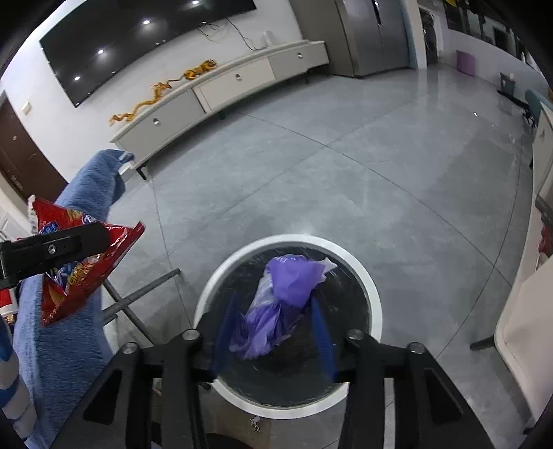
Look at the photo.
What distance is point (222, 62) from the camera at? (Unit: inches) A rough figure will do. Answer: It's roughly 47 in from the lens.
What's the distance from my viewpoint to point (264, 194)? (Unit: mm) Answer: Approximately 779 mm.
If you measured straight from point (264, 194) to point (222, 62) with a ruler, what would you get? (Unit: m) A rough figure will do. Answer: Roughly 1.35 m.
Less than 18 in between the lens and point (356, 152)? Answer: no
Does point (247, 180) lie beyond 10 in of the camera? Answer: yes
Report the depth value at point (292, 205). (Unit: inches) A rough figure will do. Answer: Approximately 28 in.
